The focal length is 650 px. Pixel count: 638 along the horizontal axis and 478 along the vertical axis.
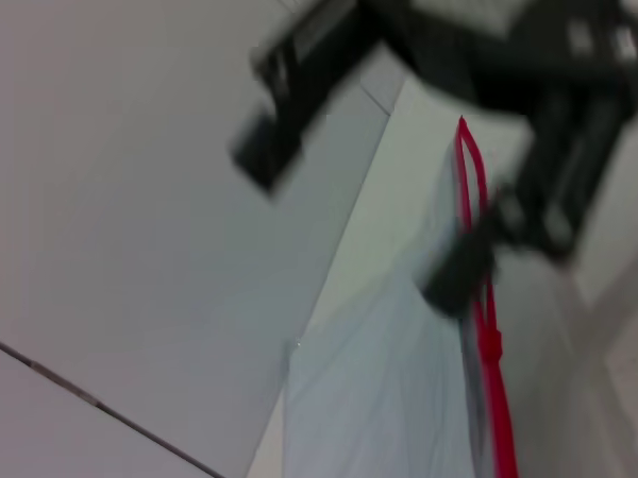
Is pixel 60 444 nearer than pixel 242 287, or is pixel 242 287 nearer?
pixel 60 444

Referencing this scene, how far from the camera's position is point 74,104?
0.447 meters

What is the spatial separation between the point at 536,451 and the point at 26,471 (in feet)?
0.920

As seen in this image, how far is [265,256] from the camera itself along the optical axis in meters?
0.550

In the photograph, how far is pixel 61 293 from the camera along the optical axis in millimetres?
414

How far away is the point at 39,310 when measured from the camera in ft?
1.319

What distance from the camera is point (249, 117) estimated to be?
0.569 meters

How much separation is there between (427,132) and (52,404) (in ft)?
1.319

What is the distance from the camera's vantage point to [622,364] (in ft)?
0.959

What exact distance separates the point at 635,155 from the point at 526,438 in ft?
0.565

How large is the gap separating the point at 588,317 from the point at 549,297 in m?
0.031

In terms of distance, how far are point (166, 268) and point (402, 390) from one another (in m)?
0.192

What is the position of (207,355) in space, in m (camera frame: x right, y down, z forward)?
(-0.083, 0.087, 0.484)

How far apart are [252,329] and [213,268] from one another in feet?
0.199

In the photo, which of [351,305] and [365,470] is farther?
[351,305]

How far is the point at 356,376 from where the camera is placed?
1.500 feet

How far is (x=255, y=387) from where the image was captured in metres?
0.511

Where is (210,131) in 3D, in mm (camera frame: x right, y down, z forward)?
(-89, -89, 532)

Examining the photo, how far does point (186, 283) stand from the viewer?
0.484 meters

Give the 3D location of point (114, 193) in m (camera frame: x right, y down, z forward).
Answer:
(-0.143, -0.032, 0.455)

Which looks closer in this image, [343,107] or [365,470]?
[365,470]
